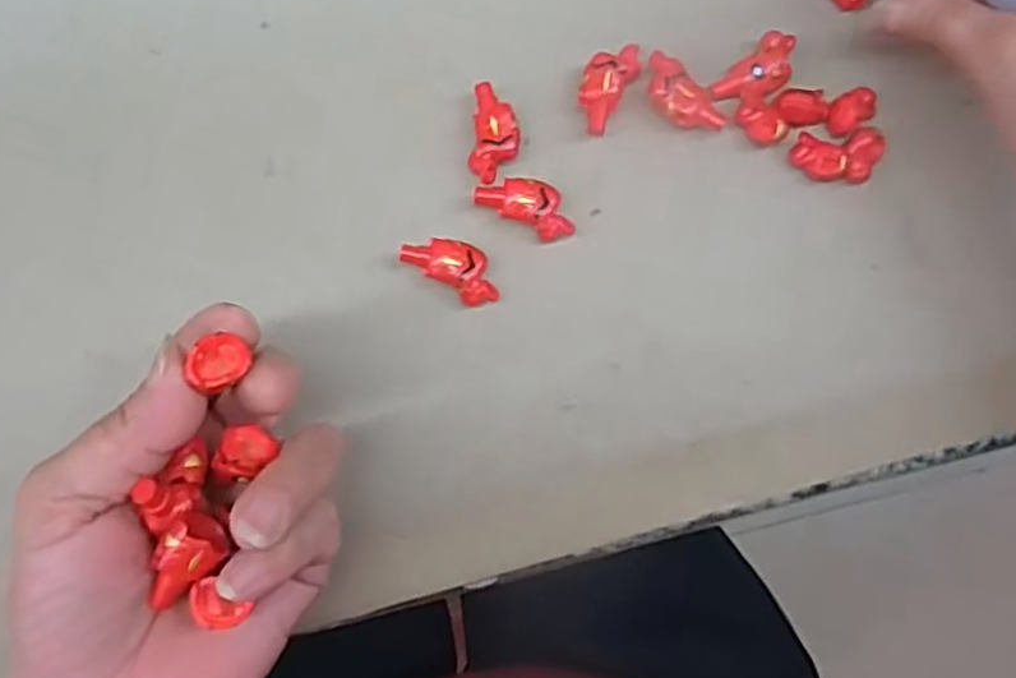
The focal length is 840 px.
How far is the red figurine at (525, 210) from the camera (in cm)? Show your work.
Edges: (478, 185), (571, 235)
Physical size ≈ 4.0 cm
Apparent size = √((571 − 478)² + (235 − 185)²) = 106 px
Depth = focal length × physical size ÷ apparent size = 840 × 4.0 ÷ 106 = 31.7 cm
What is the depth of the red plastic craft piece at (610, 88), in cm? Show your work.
Edges: (638, 45), (586, 130)
Physical size ≈ 3.9 cm
Apparent size = √((638 − 586)² + (130 − 45)²) = 100 px
Depth = focal length × physical size ÷ apparent size = 840 × 3.9 ÷ 100 = 32.8 cm
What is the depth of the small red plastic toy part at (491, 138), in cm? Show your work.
Edges: (489, 82), (482, 184)
Physical size ≈ 3.9 cm
Apparent size = √((489 − 482)² + (184 − 82)²) = 102 px
Depth = focal length × physical size ÷ apparent size = 840 × 3.9 ÷ 102 = 32.1 cm
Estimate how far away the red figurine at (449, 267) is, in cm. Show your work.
Edges: (407, 243), (495, 302)
Physical size ≈ 3.9 cm
Apparent size = √((495 − 407)² + (302 − 243)²) = 106 px
Depth = focal length × physical size ÷ apparent size = 840 × 3.9 ÷ 106 = 30.9 cm
